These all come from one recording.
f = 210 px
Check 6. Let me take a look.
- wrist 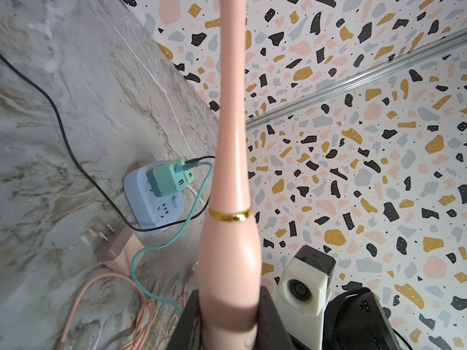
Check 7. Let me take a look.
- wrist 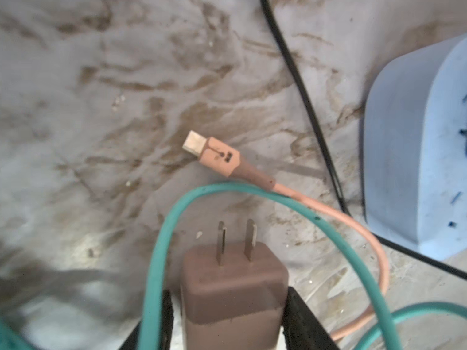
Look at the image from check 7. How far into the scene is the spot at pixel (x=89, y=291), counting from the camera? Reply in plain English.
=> The camera is 0.080 m from the spot at pixel (x=89, y=291).
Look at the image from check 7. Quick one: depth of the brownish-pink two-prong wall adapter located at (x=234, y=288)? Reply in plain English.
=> Estimated at 0.075 m.
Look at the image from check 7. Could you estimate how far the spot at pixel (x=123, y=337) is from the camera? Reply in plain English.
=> I'd estimate 0.088 m.
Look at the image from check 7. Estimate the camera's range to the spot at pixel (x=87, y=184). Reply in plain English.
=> I'd estimate 0.073 m.
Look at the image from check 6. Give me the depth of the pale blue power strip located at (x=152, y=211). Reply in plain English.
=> 0.294 m or so.
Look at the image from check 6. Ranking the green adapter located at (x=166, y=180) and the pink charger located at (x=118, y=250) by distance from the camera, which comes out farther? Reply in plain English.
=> Looks like the green adapter.
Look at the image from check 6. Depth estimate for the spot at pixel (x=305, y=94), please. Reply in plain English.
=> Approximately 0.832 m.
